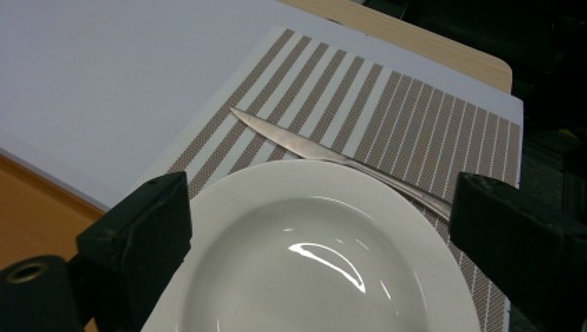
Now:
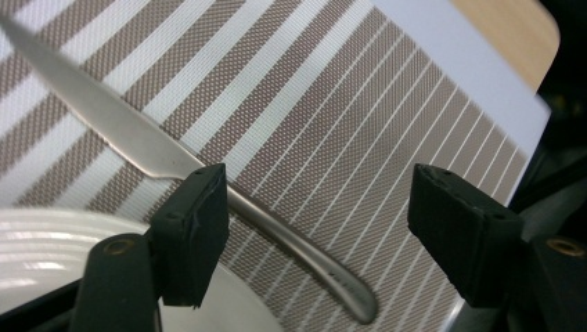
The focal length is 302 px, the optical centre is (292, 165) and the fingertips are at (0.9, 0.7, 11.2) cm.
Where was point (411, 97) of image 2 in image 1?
[430, 107]
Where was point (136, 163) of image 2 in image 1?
[304, 155]
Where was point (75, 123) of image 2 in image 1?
[269, 144]
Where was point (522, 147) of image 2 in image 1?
[513, 121]
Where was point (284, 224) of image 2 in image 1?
[388, 176]
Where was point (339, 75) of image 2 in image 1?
[387, 103]
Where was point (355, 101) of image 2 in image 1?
[400, 114]
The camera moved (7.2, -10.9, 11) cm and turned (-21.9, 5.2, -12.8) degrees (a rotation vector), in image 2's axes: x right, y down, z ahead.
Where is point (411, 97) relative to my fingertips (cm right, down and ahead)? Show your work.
Same point in image 1: (430, 107)
Lens distortion: small
Without the rotation = (430, 107) rotated by (21.9, -5.2, 12.8) degrees = (438, 12)
Disparity in y = 12 − 97 = -85 px
Pixels from centre = 12 − 165 = -153 px
Depth = (focal length × move down − pixels from centre × move ahead) / disparity = (302 × (-10.9) − (-153) × 11) / (-85) = (-3291.8 − (-1683)) / (-85) = -1608.8 / (-85) = 18.9 cm
Right of the camera = (x − centre x) × depth / focal length = (411 − 292) × 18.9 / 302 = 7.4 cm
Down from the camera = (y − centre y) × depth / focal length = (97 − 165) × 18.9 / 302 = -4.3 cm
From the fingertips = (right, down, depth) − fingertips = (7.4, -4.3, 18.9) − (0.9, 0.7, 11.2) = (6.5, -5.0, 7.7) cm
Between the fingers? no
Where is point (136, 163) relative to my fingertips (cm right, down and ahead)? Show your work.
Same point in image 1: (304, 155)
Lens distortion: small
Without the rotation = (304, 155) rotated by (21.9, -5.2, 12.8) degrees = (292, 33)
Disparity in x = 292 − 136 = 156 px
Pixels from centre = 292 − 292 = 0 px
Depth = (focal length × move right − pixels from centre × move ahead) / disparity = (302 × 7.2 − 0 × 11) / 156 = (2174.4 − 0) / 156 = 2174.4 / 156 = 13.9 cm
Right of the camera = (x − centre x) × depth / focal length = (136 − 292) × 13.9 / 302 = -7.2 cm
Down from the camera = (y − centre y) × depth / focal length = (163 − 165) × 13.9 / 302 = -0.1 cm
From the fingertips = (right, down, depth) − fingertips = (-7.2, -0.1, 13.9) − (0.9, 0.7, 11.2) = (-8.1, -0.8, 2.7) cm
Between the fingers? no
